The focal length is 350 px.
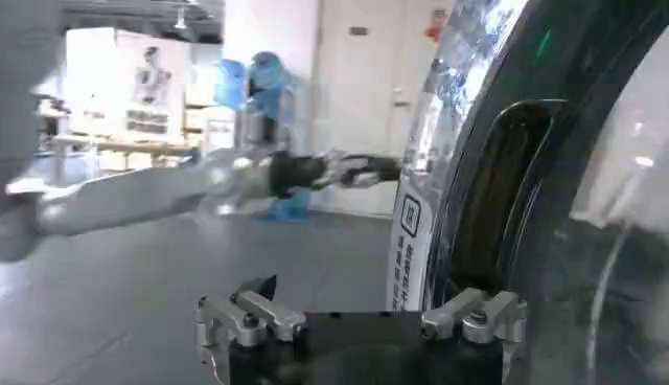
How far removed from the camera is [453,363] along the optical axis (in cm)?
12.2

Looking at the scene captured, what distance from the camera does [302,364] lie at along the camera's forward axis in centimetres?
12.2
